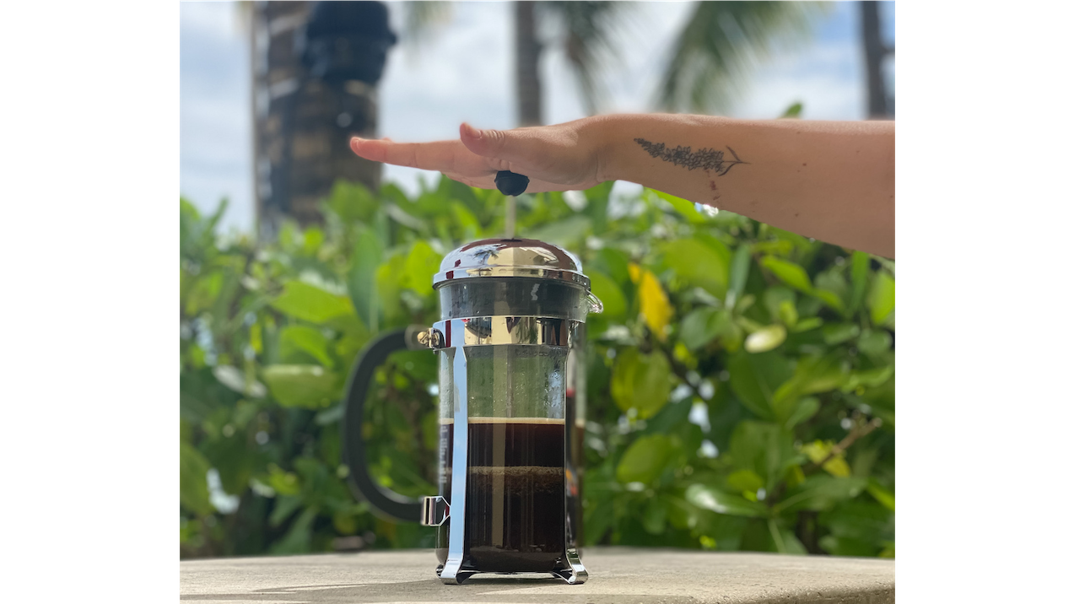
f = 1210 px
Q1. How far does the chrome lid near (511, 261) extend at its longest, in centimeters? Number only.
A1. 10.2

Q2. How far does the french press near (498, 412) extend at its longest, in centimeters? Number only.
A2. 28.3

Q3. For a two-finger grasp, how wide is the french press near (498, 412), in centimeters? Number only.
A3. 17.1

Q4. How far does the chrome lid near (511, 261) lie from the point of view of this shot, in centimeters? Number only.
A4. 86.7

